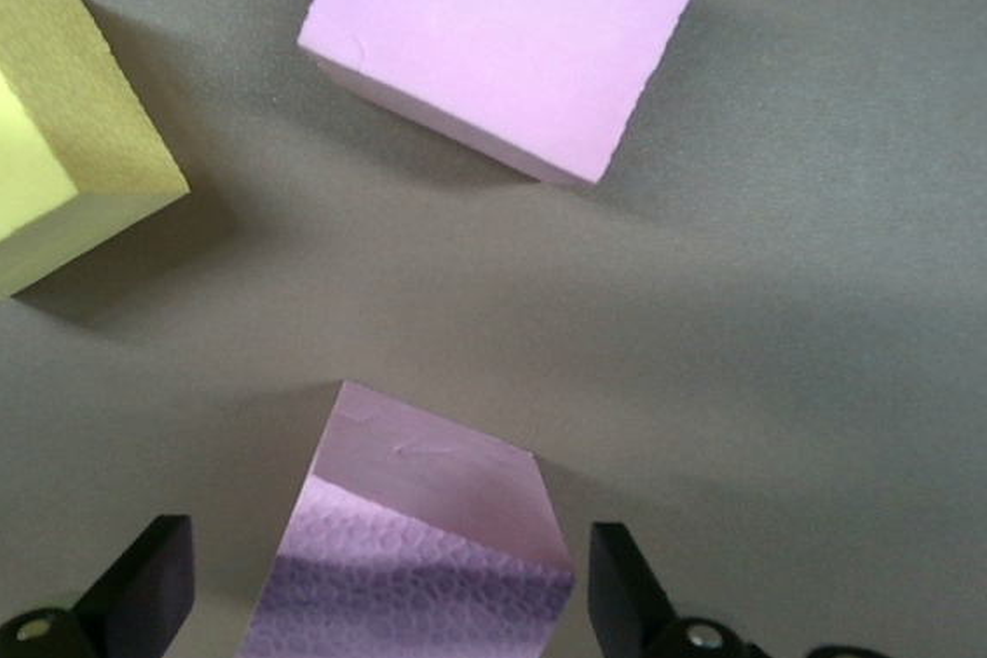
From this camera angle, which side of the yellow block at (x=20, y=152) should you avoid searching to find the pink block at (x=415, y=594): left or right?
Options: left | right
left
Does nudging the pink block at (x=415, y=594) on its right side, as the camera sees it, move it farther or closer, relative to the yellow block at (x=20, y=152)?
Options: farther | closer
closer
